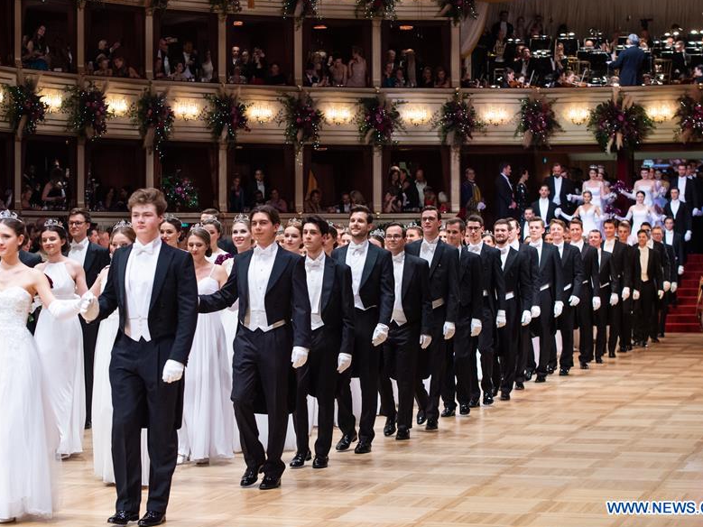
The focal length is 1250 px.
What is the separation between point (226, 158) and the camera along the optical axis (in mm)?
26320

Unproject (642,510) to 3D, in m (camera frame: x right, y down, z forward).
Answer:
(1.68, 1.43, 7.25)

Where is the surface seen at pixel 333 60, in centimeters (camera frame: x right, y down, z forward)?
(-40, -450, 2776)

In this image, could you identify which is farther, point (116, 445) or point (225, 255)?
point (225, 255)

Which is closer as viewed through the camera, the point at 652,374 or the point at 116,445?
the point at 116,445

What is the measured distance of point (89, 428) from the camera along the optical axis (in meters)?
11.5

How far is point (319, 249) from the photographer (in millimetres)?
9155

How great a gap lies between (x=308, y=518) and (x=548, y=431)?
4234mm

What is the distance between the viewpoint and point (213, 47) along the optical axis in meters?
26.8

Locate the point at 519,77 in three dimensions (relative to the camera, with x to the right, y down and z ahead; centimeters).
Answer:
(372, -412, 2768)

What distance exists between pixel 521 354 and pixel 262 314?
6.85m

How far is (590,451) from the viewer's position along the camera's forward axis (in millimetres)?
9673

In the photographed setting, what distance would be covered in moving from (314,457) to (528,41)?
21773mm

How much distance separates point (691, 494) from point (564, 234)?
9824mm

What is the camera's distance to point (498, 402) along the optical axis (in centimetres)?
1312

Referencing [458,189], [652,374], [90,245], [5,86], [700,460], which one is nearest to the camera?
[700,460]

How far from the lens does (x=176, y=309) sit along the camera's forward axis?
6861 millimetres

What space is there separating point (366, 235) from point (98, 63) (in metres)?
15.7

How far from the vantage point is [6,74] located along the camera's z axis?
2243 centimetres

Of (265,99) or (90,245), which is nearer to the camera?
(90,245)

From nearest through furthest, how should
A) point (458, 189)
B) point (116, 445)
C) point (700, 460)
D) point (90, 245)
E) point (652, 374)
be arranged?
1. point (116, 445)
2. point (700, 460)
3. point (90, 245)
4. point (652, 374)
5. point (458, 189)

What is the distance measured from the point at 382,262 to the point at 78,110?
1493 centimetres

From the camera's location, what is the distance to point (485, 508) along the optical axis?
24.1 feet
